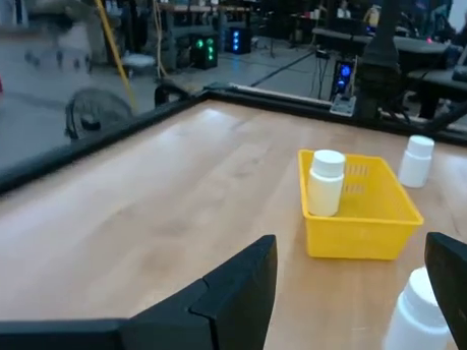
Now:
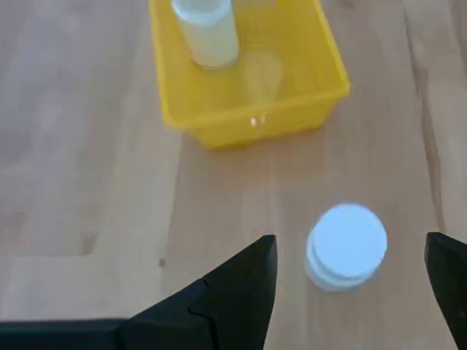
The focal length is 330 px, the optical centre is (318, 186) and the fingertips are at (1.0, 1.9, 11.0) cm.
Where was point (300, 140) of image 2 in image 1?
[379, 266]
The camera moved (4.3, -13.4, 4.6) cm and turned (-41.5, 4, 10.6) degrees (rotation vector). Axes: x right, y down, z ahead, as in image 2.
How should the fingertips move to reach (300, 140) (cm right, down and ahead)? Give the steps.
Match in image 1: (379, 266)
Lens distortion: small
Without the rotation = (379, 266) rotated by (41.5, -4, -10.6) degrees = (350, 1)
Parallax in y = 1 - 140 = -139 px
Pixels from centre = 1 - 186 = -185 px
Depth = (focal length * move down - pixels from centre * move ahead) / parallax = (330 * (-13.4) - (-185) * 4.6) / (-139) = (-4422 - (-851)) / (-139) = -3571 / (-139) = 25.7 cm
Right of the camera = (x - centre x) * depth / focal length = (300 - 318) * 25.7 / 330 = -1.4 cm
Down from the camera = (y - centre y) * depth / focal length = (140 - 186) * 25.7 / 330 = -3.6 cm
From the fingertips = (right, down, depth) - fingertips = (-1.4, -3.6, 25.7) - (1.0, 1.9, 11.0) = (-2.4, -5.5, 14.7) cm
Between the fingers? no
